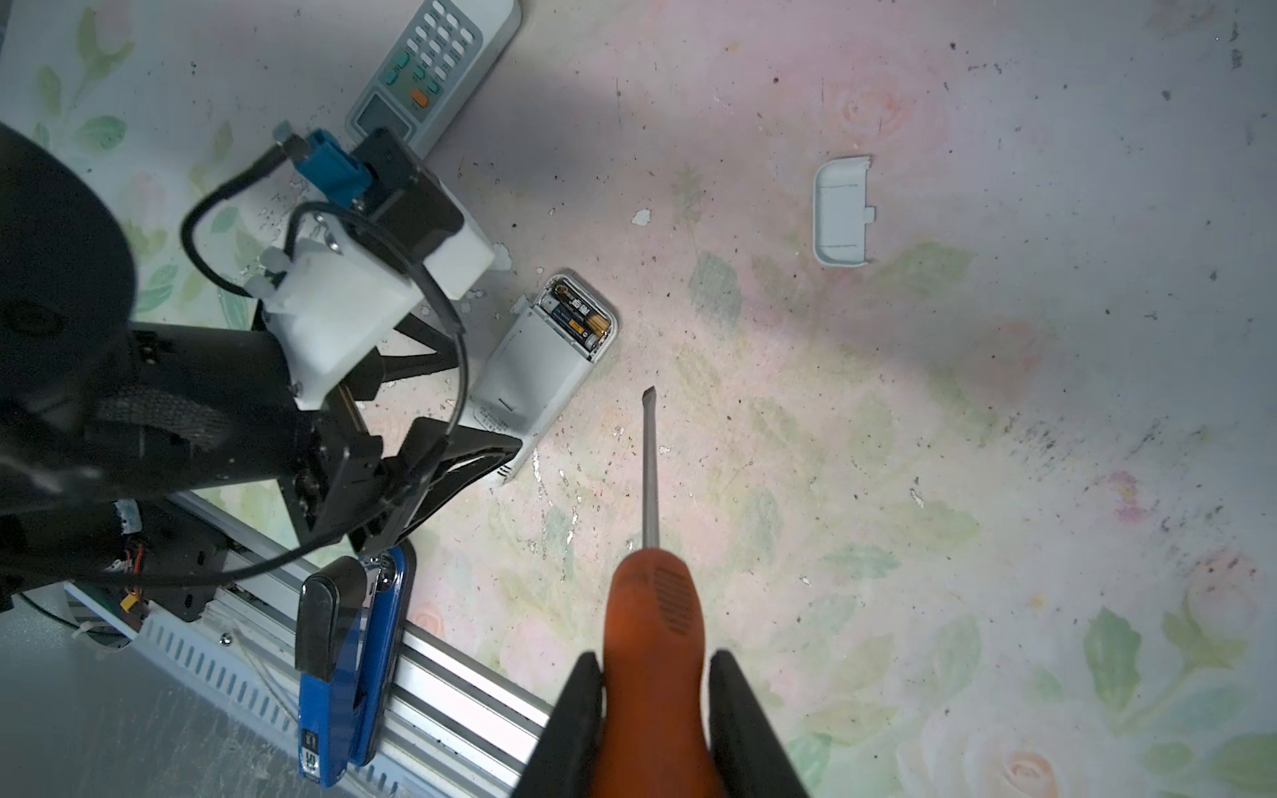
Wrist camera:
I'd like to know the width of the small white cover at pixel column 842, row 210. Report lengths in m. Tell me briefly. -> Just about 0.034 m.
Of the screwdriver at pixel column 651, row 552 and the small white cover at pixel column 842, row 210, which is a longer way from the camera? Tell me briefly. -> The small white cover is the more distant one.
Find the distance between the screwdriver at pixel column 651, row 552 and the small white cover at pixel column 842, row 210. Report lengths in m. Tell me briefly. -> roughly 0.243 m
